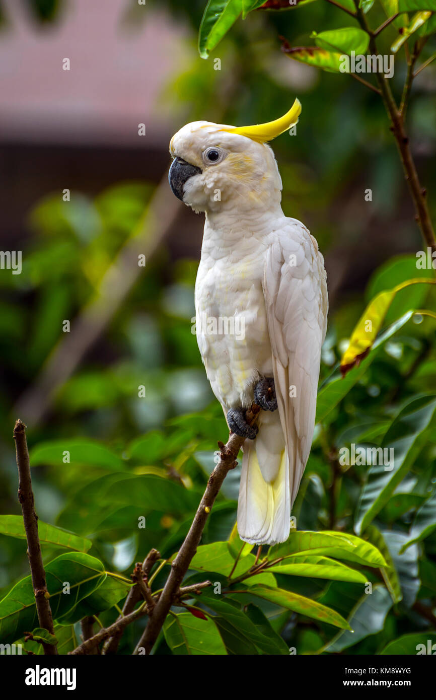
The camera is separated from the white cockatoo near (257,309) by 89.2 centimeters.
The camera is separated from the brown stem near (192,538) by 83.9 centimeters.
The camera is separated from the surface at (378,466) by 99.1 centimeters.
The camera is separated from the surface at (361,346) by 96.4 centimeters.
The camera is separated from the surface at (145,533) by 108.7 centimeters.
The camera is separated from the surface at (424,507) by 98.8 centimeters.
